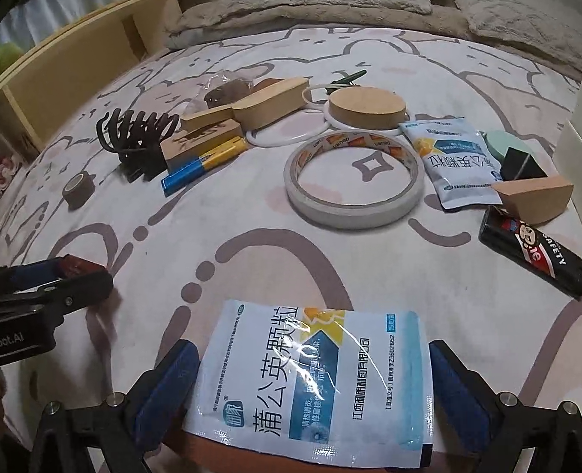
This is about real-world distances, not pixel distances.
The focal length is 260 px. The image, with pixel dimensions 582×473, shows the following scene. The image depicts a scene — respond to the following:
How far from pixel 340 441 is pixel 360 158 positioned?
0.546 ft

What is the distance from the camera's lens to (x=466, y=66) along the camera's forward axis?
28.3cm

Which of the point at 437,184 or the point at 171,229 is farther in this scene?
the point at 171,229

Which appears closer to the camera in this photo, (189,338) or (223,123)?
(189,338)

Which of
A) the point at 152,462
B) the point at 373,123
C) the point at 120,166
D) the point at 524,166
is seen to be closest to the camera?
the point at 152,462

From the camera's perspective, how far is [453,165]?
14.4cm

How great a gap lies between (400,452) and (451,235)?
0.109 metres

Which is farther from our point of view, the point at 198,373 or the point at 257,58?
the point at 257,58

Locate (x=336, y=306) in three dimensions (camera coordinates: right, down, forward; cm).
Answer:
(2.0, 3.1, 11.5)

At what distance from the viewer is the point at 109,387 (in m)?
0.106

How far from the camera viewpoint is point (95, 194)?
0.240 meters

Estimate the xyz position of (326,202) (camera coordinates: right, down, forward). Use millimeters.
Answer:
(19, -18, 141)

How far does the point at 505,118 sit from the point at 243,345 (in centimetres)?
30.8

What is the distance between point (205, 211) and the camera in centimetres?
17.5

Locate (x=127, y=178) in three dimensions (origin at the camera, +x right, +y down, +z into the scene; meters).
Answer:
(-0.175, -0.067, 0.240)

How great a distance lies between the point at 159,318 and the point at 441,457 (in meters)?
0.152

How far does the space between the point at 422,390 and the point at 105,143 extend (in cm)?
34.5

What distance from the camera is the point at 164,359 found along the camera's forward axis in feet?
0.285

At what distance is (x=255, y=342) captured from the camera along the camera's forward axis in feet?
0.329

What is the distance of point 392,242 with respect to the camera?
129 mm

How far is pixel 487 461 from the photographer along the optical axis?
0.033 metres

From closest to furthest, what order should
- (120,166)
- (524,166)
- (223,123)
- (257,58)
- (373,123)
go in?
(524,166)
(373,123)
(223,123)
(120,166)
(257,58)

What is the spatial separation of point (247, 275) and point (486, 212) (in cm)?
13.8
